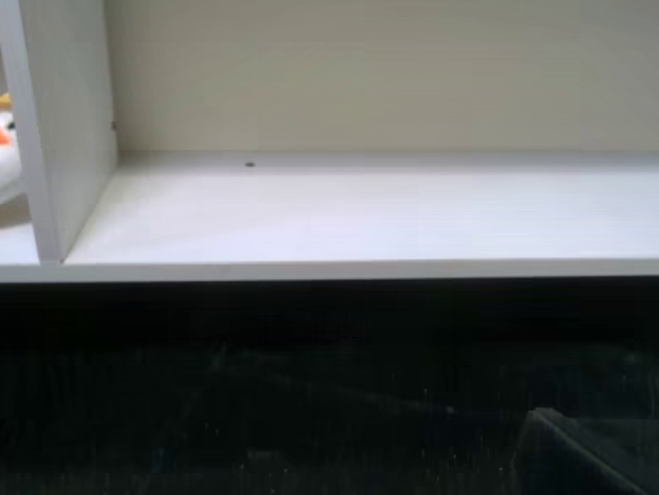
Pixel column 83, row 128 is how far from the camera? Use metres. Tell me briefly.
Estimated at 0.346 m.
Taking pixel column 157, row 381 as the reference, how far behind it is pixel column 570, row 191 in depth? Use metres. Tell me briefly.
Pixel column 570, row 191 sits 0.087 m further back.
Is pixel column 242, row 319 further back in the scene than pixel column 496, row 255? Yes or no?
yes
What distance separates pixel column 562, row 258 from the camera? Use metres. Tell me briefly.
Looks like 0.344 m.
What's the distance from my viewpoint to pixel column 264, row 184? Use metres. Tell me briefly.
Around 0.423 m.
